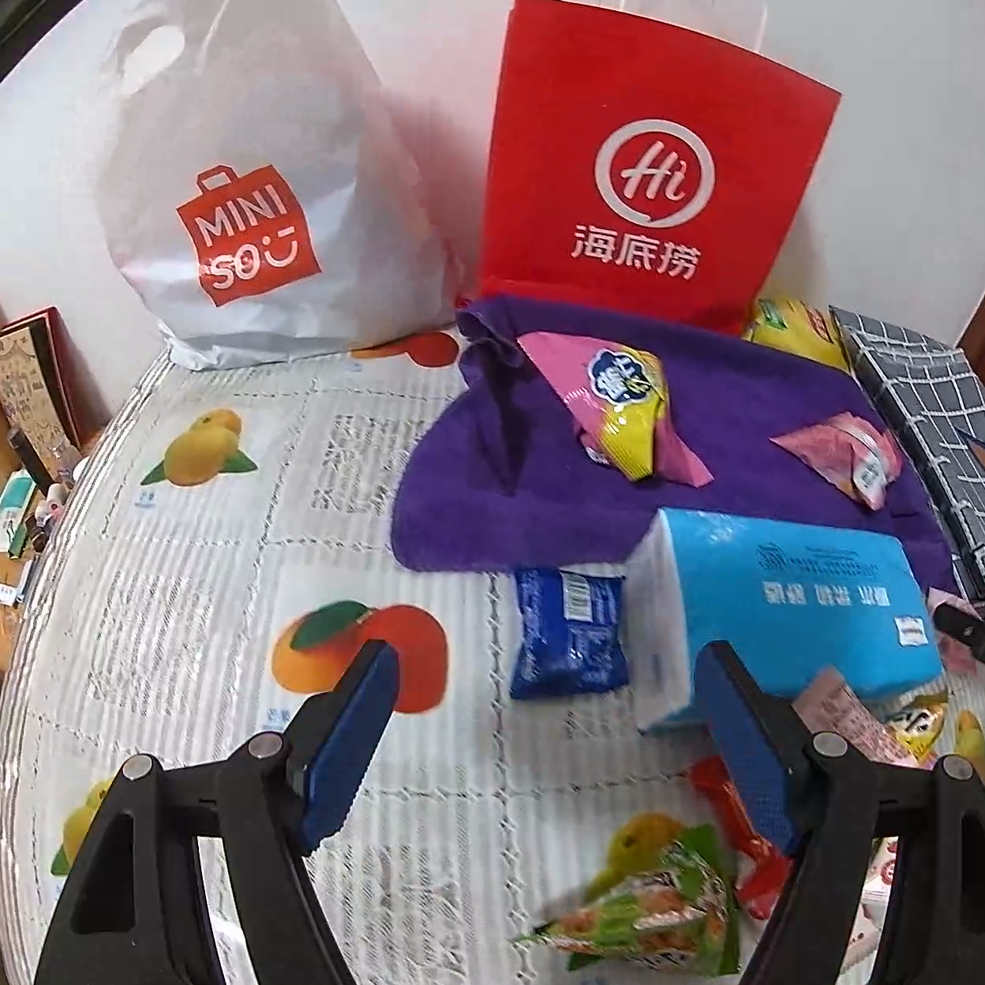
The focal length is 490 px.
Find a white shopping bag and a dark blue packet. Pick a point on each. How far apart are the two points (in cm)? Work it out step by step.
White shopping bag: at (264, 216), depth ≈ 21.8 cm
Dark blue packet: at (571, 615), depth ≈ 21.1 cm
Difference across the image ≈ 29.5 cm
Depth difference = 21.8 - 21.1 = 0.7 cm
Straight-line distance = √(difference across the image² + depth difference²) = √(29.5² + 0.7²) = 29.5 cm
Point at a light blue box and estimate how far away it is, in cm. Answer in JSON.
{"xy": [799, 597], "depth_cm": 18.2}
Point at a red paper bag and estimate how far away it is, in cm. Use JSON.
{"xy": [654, 155], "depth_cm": 25.2}
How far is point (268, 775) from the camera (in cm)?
6.1
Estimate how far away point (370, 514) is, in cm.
24.6
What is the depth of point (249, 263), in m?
0.238
